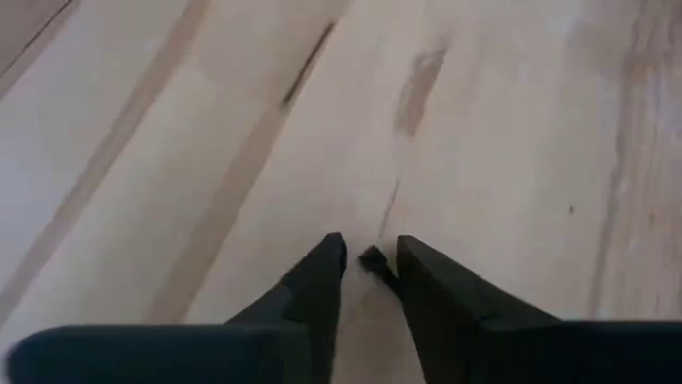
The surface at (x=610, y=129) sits 5.3 inches from the camera.
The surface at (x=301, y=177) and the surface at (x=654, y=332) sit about 3.8 inches from each other.
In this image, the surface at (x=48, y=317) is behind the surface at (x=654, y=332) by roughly 2.6 inches.
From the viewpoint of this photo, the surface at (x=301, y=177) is 4.6 inches away.
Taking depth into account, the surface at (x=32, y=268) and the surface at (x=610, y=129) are 8.2 inches apart.
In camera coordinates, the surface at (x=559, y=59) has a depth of 5.6 inches.
